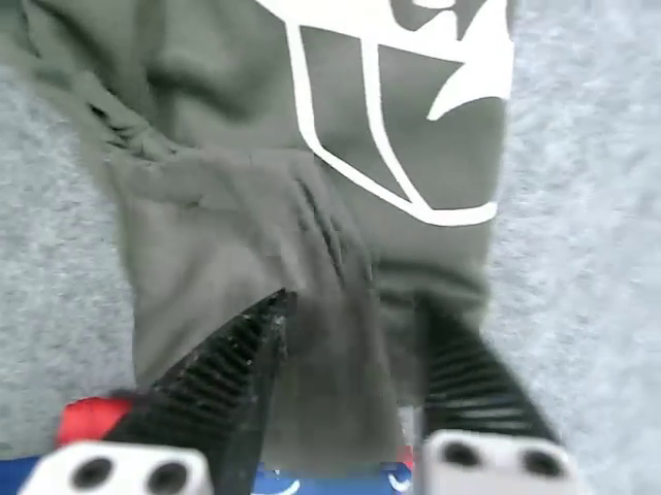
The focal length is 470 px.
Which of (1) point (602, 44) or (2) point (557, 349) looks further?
(2) point (557, 349)

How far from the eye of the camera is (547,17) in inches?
5.45

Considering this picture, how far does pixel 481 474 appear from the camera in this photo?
7.2cm

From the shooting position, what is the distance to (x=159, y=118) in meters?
0.142

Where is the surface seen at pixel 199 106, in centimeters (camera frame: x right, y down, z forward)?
(-3.7, -4.0, 13.8)

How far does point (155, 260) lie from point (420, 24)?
0.352 ft

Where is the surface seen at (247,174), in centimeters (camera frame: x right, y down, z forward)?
(-2.4, -2.0, 14.2)

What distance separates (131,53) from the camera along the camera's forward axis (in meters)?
0.133

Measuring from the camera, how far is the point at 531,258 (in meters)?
0.177

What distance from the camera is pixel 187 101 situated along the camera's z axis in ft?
0.453

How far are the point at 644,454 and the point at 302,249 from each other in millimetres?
222

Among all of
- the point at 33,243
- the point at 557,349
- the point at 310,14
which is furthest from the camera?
the point at 557,349

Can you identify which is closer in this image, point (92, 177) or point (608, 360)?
point (92, 177)

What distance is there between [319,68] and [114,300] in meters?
0.113

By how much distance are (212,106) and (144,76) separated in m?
0.021

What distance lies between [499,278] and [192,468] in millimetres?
140

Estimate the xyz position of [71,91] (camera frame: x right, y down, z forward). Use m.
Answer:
(-0.073, -0.043, 0.135)

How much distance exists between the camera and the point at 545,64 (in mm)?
145

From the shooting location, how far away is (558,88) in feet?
0.486

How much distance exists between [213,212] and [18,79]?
68 millimetres

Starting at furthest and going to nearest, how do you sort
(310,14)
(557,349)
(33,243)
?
1. (557,349)
2. (33,243)
3. (310,14)

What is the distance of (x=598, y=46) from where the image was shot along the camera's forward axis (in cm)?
14.3

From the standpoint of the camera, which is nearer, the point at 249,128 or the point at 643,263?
the point at 249,128
